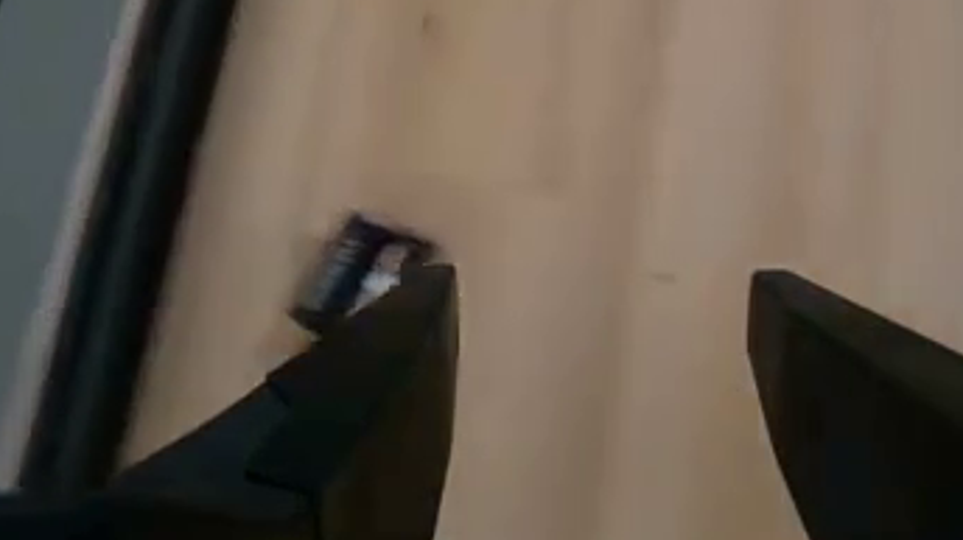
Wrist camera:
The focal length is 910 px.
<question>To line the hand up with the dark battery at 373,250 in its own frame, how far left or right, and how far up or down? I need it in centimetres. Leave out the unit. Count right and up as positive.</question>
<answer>(-4.9, -5.1)</answer>
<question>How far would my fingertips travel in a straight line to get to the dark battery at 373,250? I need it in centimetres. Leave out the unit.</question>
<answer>13.8</answer>
